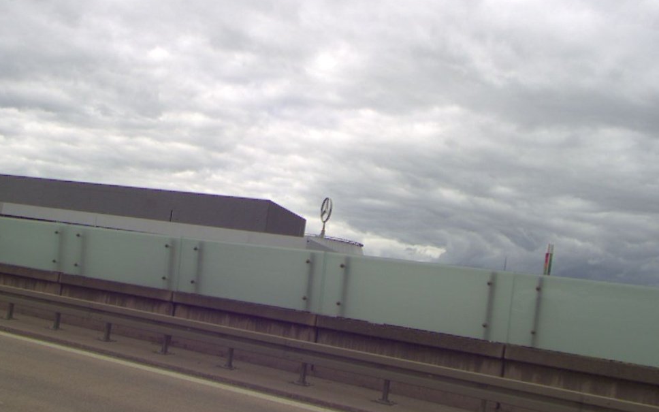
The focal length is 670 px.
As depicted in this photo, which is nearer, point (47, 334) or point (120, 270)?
point (47, 334)

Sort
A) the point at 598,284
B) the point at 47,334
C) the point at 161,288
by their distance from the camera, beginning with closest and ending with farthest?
the point at 598,284 → the point at 47,334 → the point at 161,288

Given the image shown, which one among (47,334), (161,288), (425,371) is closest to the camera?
(425,371)

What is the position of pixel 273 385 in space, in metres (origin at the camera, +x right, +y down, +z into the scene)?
(-0.83, 2.52, 9.65)

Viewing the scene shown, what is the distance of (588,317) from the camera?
31.4 ft

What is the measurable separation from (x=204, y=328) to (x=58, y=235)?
17.1ft

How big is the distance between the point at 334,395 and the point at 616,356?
3804 mm

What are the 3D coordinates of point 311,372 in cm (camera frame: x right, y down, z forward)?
(-30, 266, 1103)

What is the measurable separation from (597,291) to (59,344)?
8406 mm

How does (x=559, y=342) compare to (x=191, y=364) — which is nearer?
(x=559, y=342)

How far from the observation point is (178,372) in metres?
9.82

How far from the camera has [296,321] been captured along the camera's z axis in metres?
11.2

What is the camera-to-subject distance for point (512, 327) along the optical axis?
9.97 metres

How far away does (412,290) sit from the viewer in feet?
34.7

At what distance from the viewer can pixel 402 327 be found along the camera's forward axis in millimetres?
10558

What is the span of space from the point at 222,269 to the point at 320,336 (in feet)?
7.31

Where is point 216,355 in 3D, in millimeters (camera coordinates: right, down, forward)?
(-2041, 2602, 11830)

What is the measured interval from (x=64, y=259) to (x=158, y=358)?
442 cm

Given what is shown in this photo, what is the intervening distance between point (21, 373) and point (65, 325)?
571 centimetres

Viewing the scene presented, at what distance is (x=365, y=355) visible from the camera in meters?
9.32

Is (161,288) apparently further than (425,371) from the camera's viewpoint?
Yes

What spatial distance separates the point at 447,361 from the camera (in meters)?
10.2

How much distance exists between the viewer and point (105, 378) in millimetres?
8321
